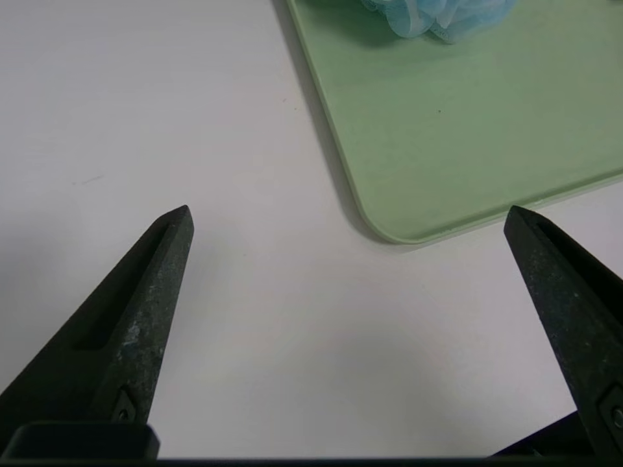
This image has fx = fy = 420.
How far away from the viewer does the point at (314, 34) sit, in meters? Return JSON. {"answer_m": 0.292}
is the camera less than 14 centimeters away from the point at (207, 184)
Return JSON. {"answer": false}
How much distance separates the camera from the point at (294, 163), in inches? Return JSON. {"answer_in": 10.8}
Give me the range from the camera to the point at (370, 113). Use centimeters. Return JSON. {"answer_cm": 29.0}
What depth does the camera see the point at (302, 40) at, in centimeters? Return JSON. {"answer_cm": 28.3}
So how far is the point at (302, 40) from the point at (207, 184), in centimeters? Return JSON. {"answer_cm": 11.9}
